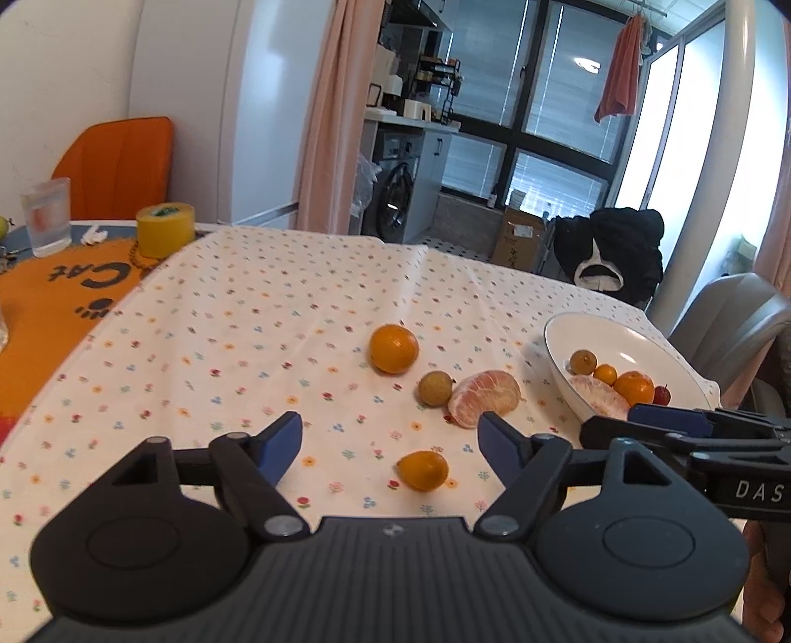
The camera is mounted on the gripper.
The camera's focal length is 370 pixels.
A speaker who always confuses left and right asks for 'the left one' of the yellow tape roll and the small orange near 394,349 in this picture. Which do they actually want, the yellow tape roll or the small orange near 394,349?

the small orange

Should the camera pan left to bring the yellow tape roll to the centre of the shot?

yes

